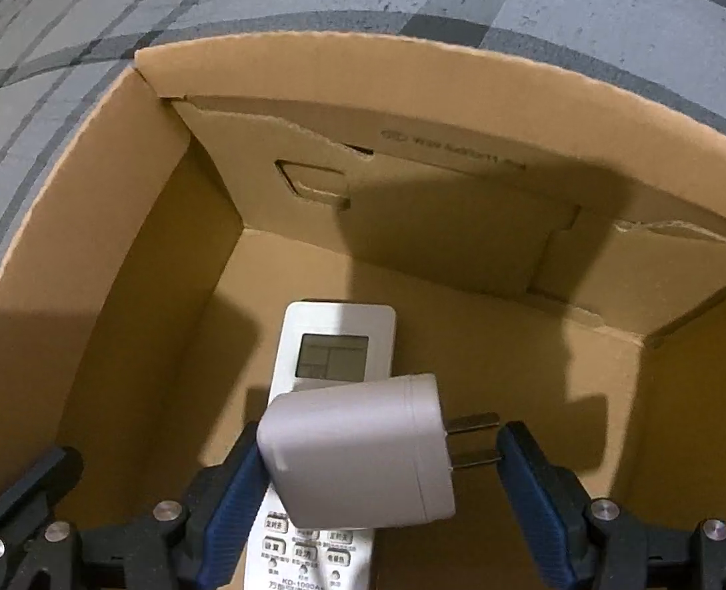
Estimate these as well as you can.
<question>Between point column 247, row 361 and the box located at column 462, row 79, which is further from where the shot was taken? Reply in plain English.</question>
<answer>Point column 247, row 361 is the farther one.</answer>
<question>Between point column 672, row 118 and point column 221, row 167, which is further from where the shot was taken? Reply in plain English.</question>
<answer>Point column 221, row 167 is the farther one.</answer>
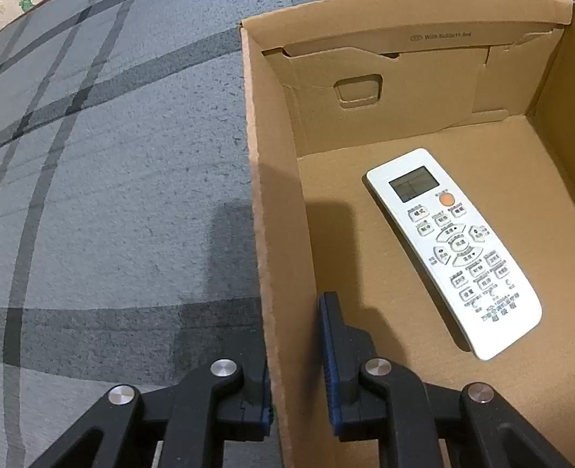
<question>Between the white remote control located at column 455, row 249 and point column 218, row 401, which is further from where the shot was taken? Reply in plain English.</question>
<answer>The white remote control located at column 455, row 249 is the farther one.</answer>
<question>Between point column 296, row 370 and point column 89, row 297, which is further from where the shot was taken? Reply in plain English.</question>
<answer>Point column 89, row 297 is the farther one.</answer>
